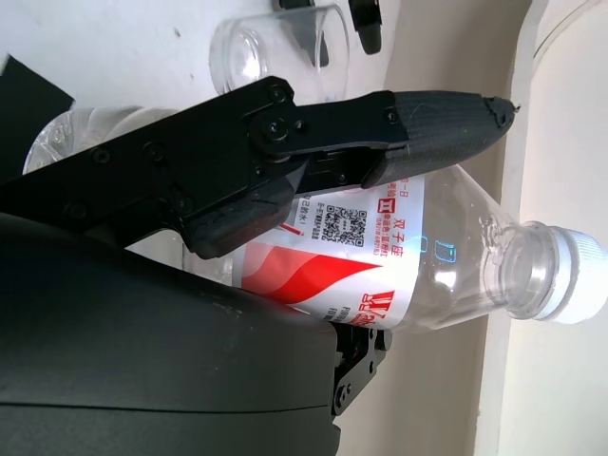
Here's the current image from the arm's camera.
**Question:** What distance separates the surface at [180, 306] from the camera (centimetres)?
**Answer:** It's roughly 6.3 cm from the lens.

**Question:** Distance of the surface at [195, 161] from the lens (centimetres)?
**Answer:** Somewhere near 7.4 cm.

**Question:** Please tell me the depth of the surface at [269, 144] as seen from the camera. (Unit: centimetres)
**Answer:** 7.7 cm.

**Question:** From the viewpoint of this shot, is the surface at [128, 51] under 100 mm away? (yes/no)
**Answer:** no

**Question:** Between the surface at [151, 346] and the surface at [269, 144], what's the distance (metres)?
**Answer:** roughly 0.044 m

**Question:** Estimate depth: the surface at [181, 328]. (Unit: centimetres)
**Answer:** About 6.2 cm from the camera.

